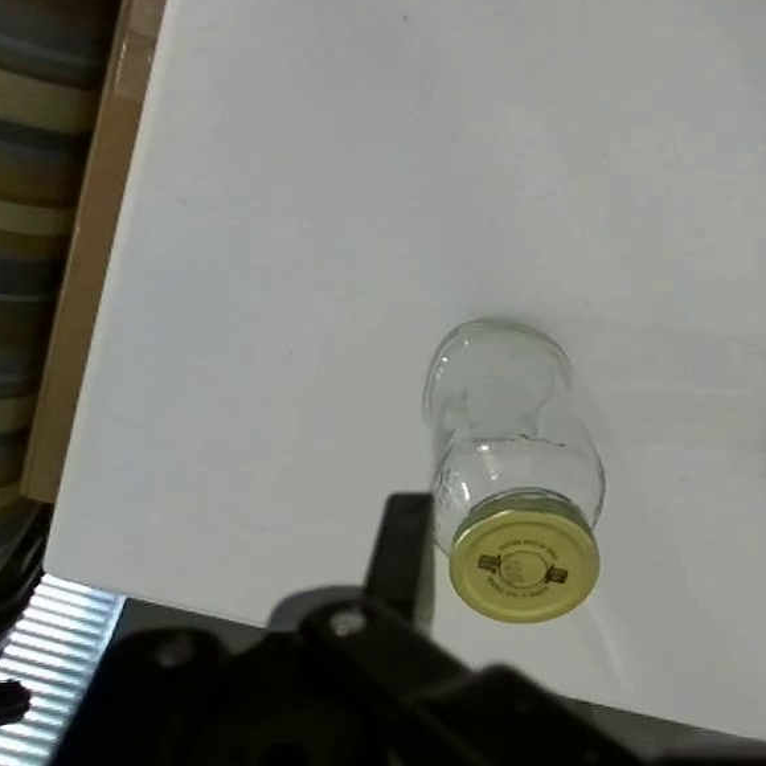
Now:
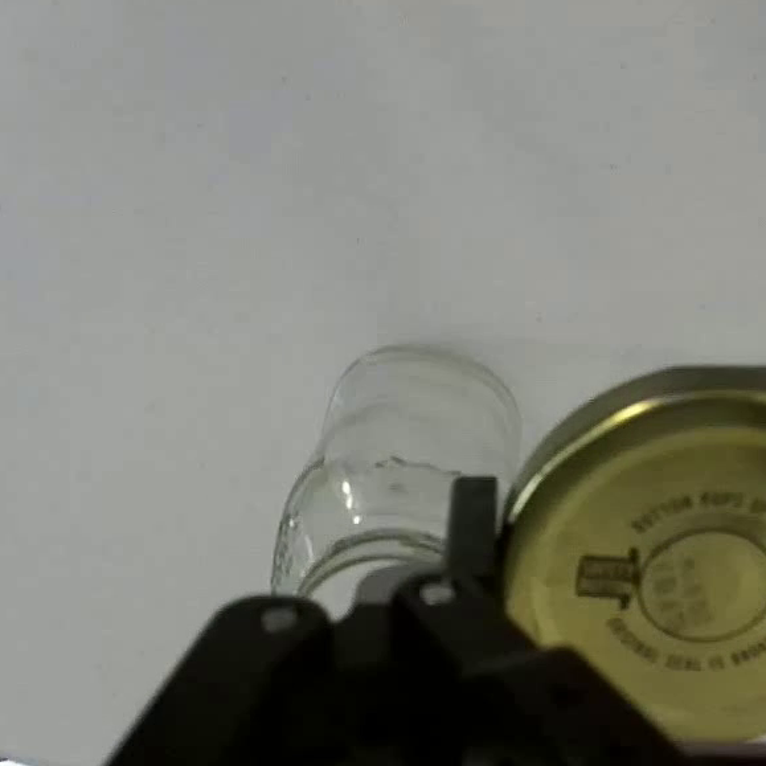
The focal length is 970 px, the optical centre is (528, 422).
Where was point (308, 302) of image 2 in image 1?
[417, 282]
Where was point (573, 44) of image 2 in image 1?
[637, 105]
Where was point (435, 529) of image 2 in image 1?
[559, 492]
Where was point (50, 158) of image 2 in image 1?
[226, 165]
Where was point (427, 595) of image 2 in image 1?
on the gripper
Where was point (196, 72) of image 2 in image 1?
[347, 108]
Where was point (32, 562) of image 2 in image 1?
[183, 462]
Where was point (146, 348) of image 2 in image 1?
[288, 310]
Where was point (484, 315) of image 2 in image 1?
[549, 298]
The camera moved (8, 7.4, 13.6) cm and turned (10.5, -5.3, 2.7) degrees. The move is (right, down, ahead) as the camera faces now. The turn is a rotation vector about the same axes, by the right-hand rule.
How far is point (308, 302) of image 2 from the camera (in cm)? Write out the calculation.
Same point in image 1: (417, 282)
Lens distortion: small
Without the rotation = (417, 282) rotated by (-10.5, 5.3, -2.7) degrees = (506, 464)
Disparity in x = 506 - 308 = 198 px
Pixels from centre = 506 - 528 = -22 px
Depth = (focal length × move right - pixels from centre × move ahead) / disparity = (970 × 8 - (-22) × 13.6) / 198 = (7760 - (-299.2)) / 198 = 8059.2 / 198 = 40.7 cm
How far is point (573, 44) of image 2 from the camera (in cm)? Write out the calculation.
Same point in image 1: (637, 105)
Lens distortion: small
Without the rotation = (637, 105) rotated by (-10.5, 5.3, -2.7) degrees = (712, 283)
Disparity in y = 283 - 44 = 239 px
Pixels from centre = 283 - 422 = -139 px
Depth = (focal length × move down - pixels from centre × move ahead) / disparity = (970 × 7.4 - (-139) × 13.6) / 239 = (7178 - (-1890.4)) / 239 = 9068.4 / 239 = 37.9 cm
